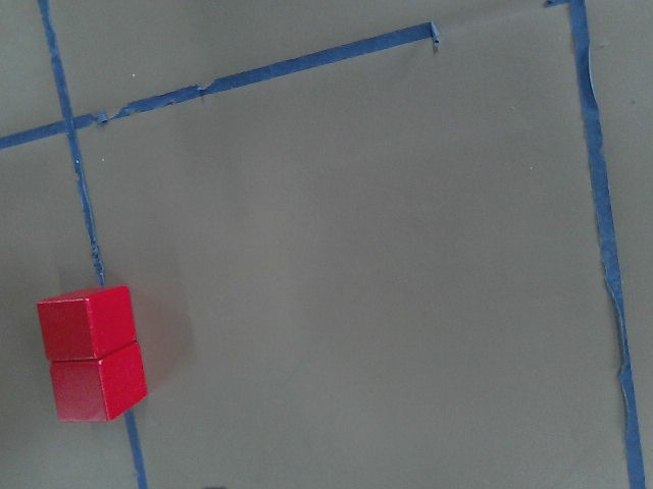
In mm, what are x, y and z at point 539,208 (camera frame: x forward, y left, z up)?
(322, -144, 24)

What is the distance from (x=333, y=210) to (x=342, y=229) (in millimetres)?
16

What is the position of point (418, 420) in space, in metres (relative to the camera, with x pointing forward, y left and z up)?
(0.357, -0.069, -0.134)

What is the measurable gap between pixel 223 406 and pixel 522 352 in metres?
0.241

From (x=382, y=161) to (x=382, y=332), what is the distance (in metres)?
0.128

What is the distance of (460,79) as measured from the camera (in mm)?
325

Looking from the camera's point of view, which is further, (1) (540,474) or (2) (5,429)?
(2) (5,429)

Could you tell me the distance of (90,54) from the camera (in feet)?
1.280

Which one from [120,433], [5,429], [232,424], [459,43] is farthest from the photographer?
[5,429]

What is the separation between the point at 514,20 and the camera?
1.027 feet

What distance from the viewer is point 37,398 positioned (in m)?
0.441

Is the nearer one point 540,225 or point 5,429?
point 540,225

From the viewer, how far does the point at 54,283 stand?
423 mm

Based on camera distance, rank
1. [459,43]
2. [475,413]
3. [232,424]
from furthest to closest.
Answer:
1. [232,424]
2. [475,413]
3. [459,43]

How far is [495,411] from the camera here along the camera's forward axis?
34.3cm

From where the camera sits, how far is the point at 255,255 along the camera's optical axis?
0.374m

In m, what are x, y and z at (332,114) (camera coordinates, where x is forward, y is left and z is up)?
(0.348, -0.003, 0.095)

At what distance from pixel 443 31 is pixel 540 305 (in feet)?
0.660

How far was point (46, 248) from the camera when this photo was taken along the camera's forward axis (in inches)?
16.57

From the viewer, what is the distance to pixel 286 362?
1.240ft

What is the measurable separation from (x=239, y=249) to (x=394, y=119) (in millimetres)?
156

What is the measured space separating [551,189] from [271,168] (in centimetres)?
20.0

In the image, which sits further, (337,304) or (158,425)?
(158,425)
